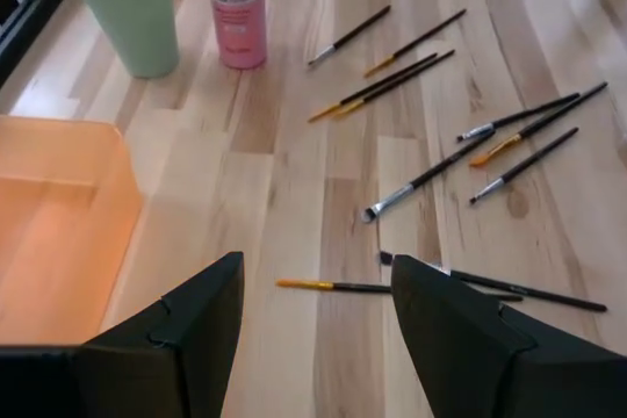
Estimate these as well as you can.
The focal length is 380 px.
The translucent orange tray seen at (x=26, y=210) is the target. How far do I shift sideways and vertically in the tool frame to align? left 214 mm / down 43 mm
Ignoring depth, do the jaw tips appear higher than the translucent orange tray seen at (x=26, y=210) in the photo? no
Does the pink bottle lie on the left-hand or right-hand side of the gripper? left
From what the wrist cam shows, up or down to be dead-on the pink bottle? up
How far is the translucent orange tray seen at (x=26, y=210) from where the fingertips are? 282 mm
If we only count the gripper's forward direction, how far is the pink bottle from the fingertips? 293 mm
